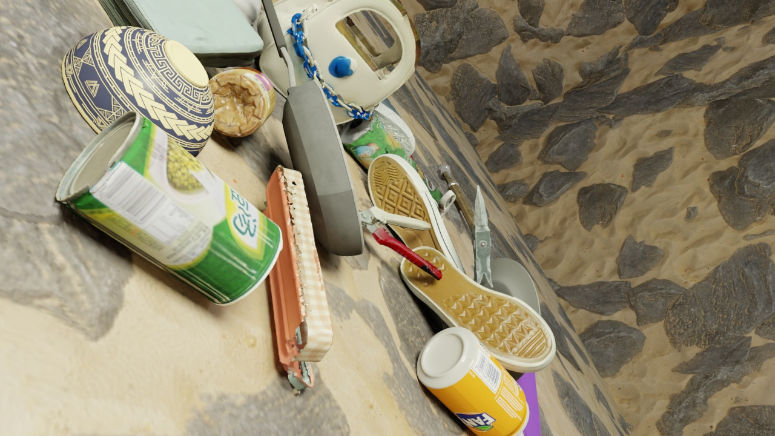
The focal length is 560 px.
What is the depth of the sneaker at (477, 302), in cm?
73.9
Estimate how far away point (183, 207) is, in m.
0.311
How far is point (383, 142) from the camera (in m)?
0.893
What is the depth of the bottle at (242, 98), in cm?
56.8
